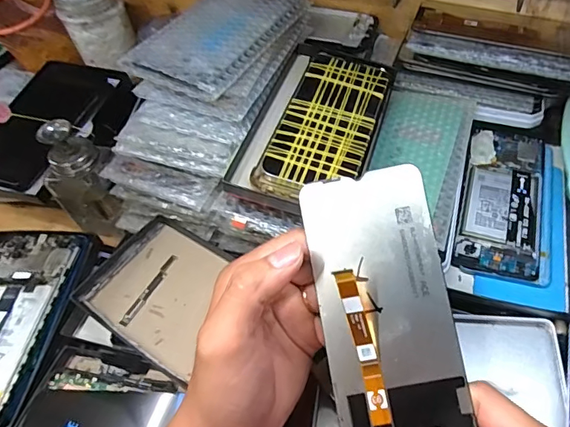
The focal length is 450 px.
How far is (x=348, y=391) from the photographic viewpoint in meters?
0.245

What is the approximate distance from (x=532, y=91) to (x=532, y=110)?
1.8 cm

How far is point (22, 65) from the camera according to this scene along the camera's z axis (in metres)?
0.653

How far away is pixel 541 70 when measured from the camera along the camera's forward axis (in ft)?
1.193

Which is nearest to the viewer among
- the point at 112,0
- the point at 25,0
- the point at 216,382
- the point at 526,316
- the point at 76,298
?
the point at 216,382

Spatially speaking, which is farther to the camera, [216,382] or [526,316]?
[526,316]

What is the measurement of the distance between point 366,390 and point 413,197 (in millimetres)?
107

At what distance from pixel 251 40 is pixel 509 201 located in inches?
10.27

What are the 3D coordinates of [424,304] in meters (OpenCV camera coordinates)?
(0.077, 0.049, 0.241)

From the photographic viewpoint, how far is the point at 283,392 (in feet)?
0.906

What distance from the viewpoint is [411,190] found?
244 mm

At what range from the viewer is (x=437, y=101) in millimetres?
410

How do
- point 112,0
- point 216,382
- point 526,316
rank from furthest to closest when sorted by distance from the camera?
point 112,0
point 526,316
point 216,382

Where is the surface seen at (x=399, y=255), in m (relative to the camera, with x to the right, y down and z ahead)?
(0.064, 0.023, 0.244)

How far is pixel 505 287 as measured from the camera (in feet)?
1.147

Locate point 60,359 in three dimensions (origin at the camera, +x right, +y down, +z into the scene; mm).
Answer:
(-168, 111, 382)

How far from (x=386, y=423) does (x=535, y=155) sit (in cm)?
29.4

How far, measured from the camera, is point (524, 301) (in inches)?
13.37

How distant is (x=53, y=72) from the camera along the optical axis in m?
0.556

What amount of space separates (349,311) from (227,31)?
257 millimetres

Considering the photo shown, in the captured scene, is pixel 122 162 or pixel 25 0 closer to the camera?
pixel 122 162

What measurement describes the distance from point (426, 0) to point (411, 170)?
285mm

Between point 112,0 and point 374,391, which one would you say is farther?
point 112,0
